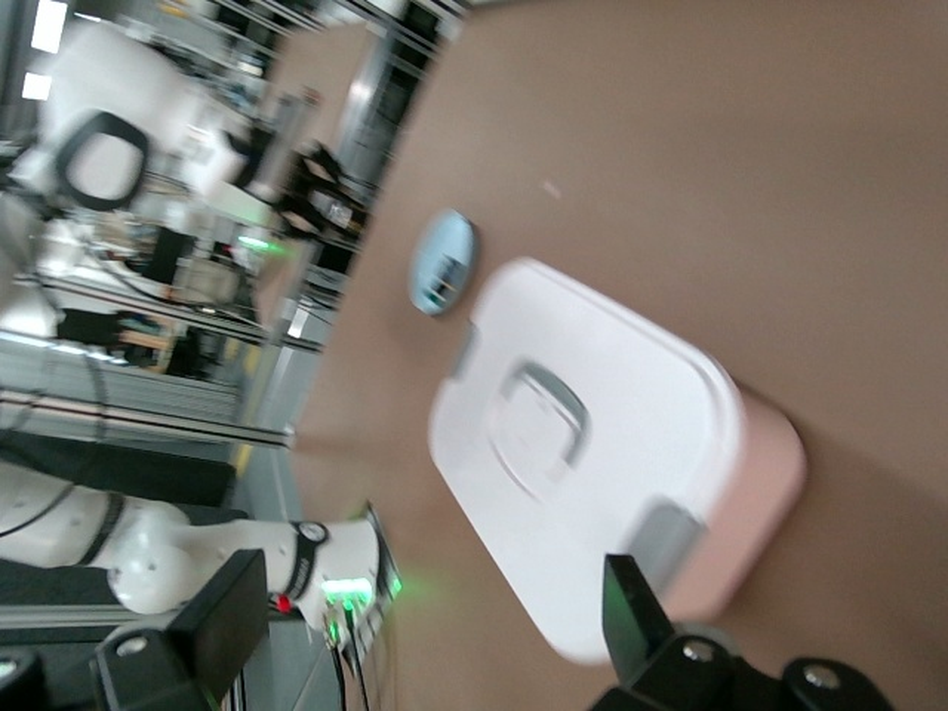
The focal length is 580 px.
Q: How far to the left or right of where the gripper is pointing is the box located at 593,445? Reply in plain English.
A: The side offset from the fingertips to the box located at 593,445 works out to 9.9 centimetres right.
Q: How far is the box located at 593,445 beyond where the jaws currently end, along the gripper axis? Reply in plain English.
A: Counting only the direction the gripper points, the box located at 593,445 is ahead of the jaw tips by 25.8 centimetres.
